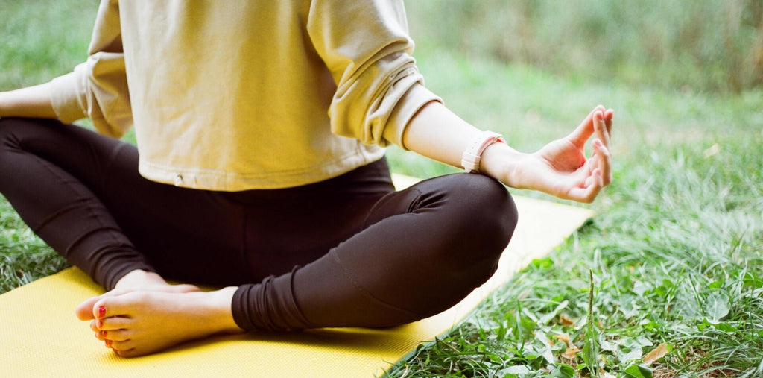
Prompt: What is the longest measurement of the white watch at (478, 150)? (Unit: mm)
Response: 60

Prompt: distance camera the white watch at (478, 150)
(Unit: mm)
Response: 1191

